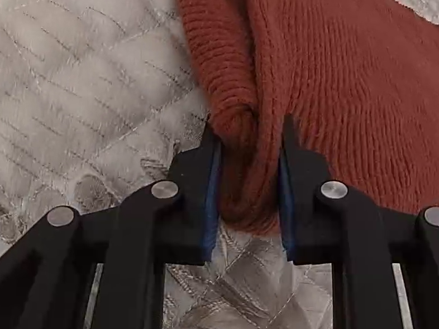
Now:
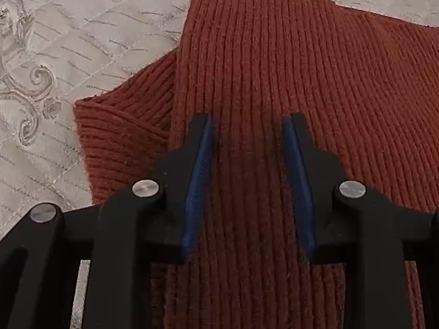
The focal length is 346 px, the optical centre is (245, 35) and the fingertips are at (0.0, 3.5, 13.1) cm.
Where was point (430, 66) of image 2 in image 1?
[385, 17]
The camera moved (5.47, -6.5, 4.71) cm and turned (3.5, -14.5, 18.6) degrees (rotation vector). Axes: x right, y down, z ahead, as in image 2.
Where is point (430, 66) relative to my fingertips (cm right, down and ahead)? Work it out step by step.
Same point in image 1: (385, 17)
Lens distortion: too large to triangulate
Depth by eye ≈ 17.4 cm
Right of the camera ≈ 10.4 cm
Down from the camera ≈ 1.7 cm
From the fingertips = (right, down, depth) − fingertips = (10.4, 1.7, 17.4) − (0.0, 3.5, 13.1) = (10.4, -1.8, 4.3) cm
Between the fingers? no
